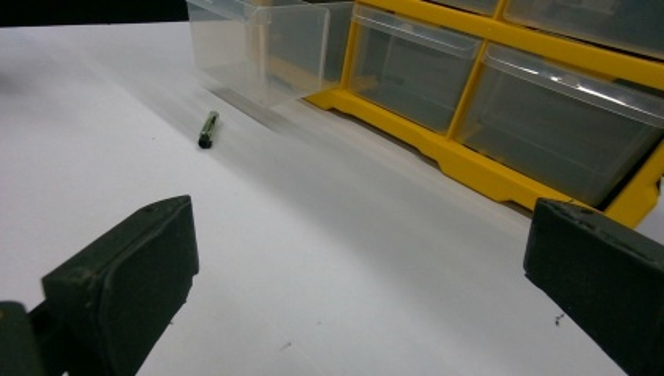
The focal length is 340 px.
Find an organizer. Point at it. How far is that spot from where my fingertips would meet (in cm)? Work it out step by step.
Where the fingertips would meet: pixel (358, 207), depth ≈ 11.2 cm
Organizer: pixel (414, 57), depth ≈ 28.4 cm
Ahead = object depth − fingertip depth = 28.4 − 11.2 = 17.2 cm
Right of the fingertips ≈ 6.0 cm
Down from the fingertips ≈ -11.6 cm
Distance = √(ahead² + right² + down²) = √(17.2² + 6.0² + (-11.6)²) = 21.6 cm
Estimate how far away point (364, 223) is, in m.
0.23
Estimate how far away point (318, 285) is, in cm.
18.2
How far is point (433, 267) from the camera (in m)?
0.20
